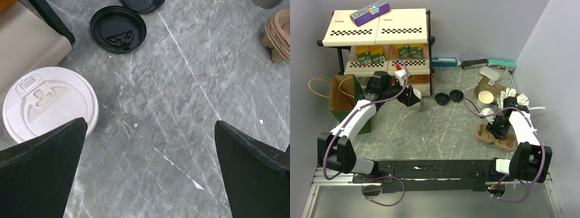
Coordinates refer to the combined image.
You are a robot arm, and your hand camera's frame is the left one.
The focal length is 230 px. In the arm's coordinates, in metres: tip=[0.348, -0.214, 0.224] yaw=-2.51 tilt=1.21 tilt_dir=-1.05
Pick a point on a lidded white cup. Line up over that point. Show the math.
Lidded white cup: pixel (49, 102)
Where the gripper would land: (117, 151)
Offset right in the picture ~ -0.081 m
Offset up in the picture ~ 0.035 m
Picture right, in the arm's axes = (cos(yaw), sin(yaw)) = (cos(-2.51), sin(-2.51)) = (-0.807, -0.590)
Picture up, in the arm's axes = (-sin(yaw), cos(yaw)) = (0.590, -0.807)
Move = offset right * picture right + offset up * picture up = -0.081 * (-0.807, -0.590) + 0.035 * (0.590, -0.807) = (0.086, 0.020) m
Goal = tip + move = (0.348, -0.214) + (0.086, 0.020) = (0.434, -0.194) m
Length of the move = sqrt(0.086**2 + 0.020**2) = 0.088 m
Lined up to begin with (within 0.02 m)? 0.088 >= 0.02, so no
